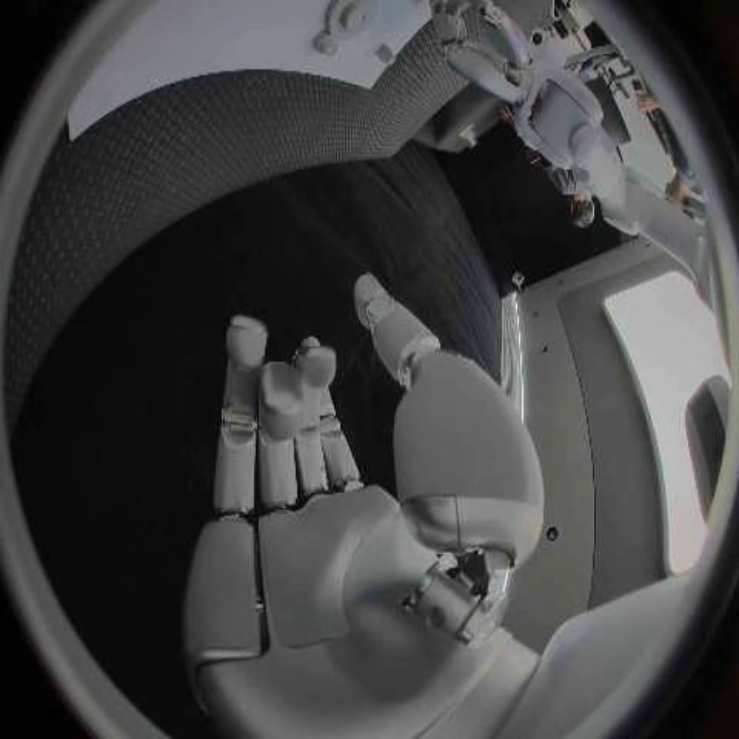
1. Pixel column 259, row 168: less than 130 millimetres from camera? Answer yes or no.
no
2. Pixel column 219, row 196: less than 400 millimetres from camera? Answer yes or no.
yes
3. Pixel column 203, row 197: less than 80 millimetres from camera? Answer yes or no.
no
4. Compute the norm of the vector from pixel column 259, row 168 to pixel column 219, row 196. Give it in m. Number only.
0.072
